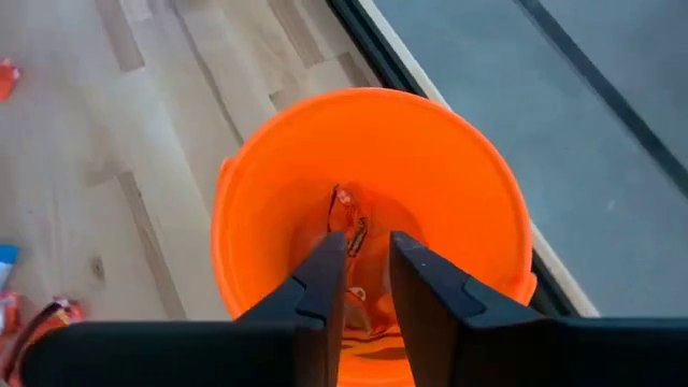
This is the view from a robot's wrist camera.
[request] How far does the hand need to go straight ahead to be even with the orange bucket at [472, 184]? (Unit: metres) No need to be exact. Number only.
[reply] 0.08
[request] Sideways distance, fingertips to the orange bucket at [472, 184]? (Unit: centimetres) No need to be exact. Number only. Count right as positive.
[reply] 6
